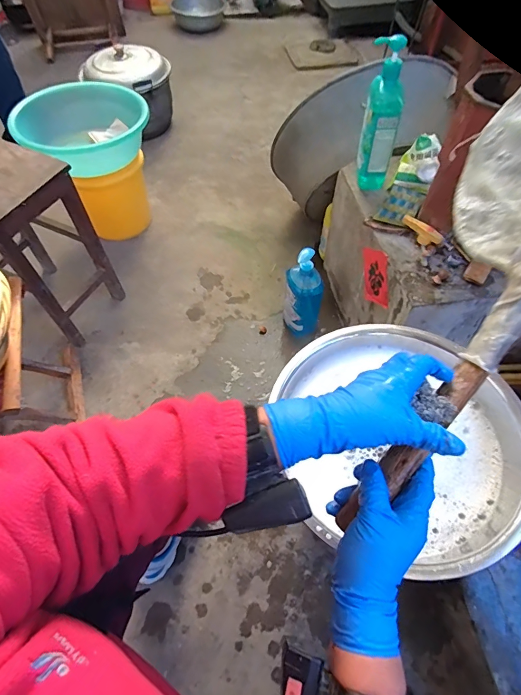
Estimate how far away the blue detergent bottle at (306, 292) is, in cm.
102.6
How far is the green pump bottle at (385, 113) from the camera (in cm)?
79.8
